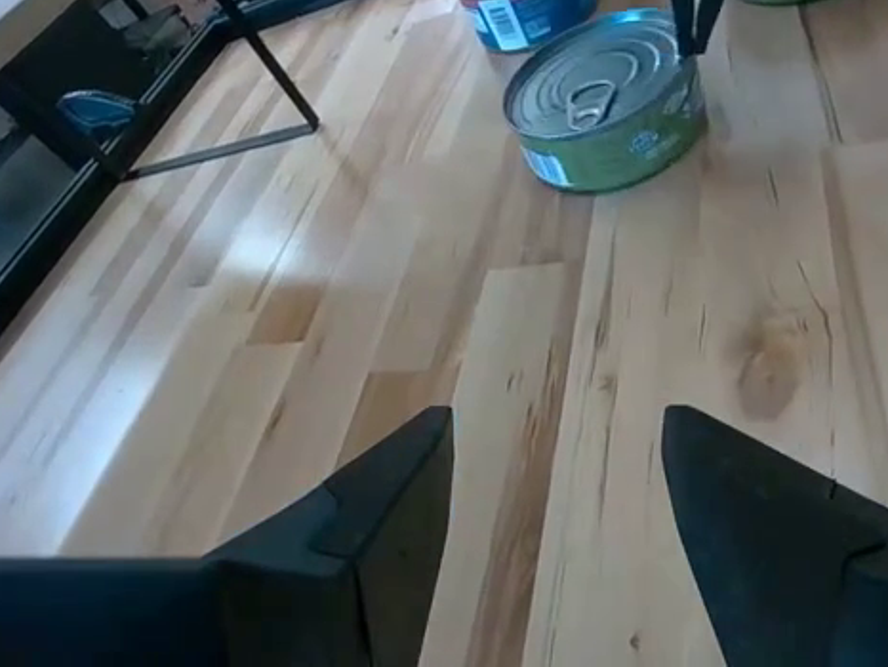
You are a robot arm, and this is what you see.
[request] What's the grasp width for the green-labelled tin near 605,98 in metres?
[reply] About 0.075 m, judging by the image.
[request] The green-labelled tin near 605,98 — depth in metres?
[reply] Approximately 0.253 m.
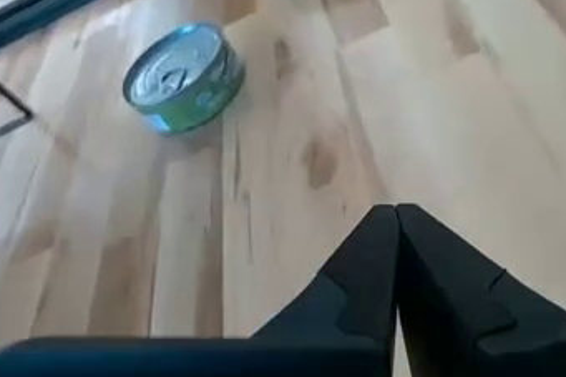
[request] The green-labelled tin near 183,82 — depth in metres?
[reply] Approximately 0.373 m.
